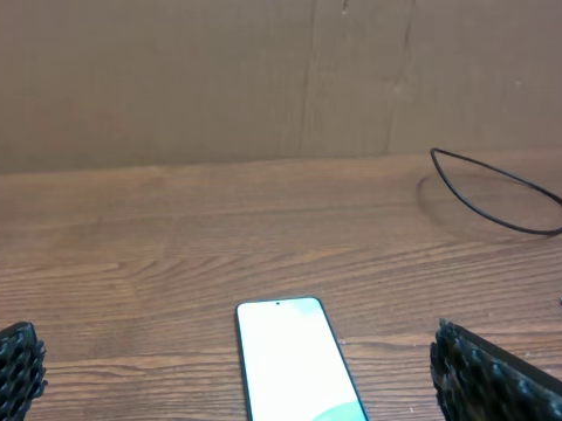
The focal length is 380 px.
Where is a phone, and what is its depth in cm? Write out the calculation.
Pixel: (300, 387)
Edges: (242, 368), (343, 357)
Apparent size = sqrt((343 - 242)^2 + (368 - 357)^2) = 102 px
True size: about 7.5 cm
Distance from the camera = focal length * true size / apparent size = 380 * 7.5 / 102 = 27.9 cm
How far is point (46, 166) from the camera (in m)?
0.626
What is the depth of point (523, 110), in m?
0.614
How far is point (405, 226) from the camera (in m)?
0.444
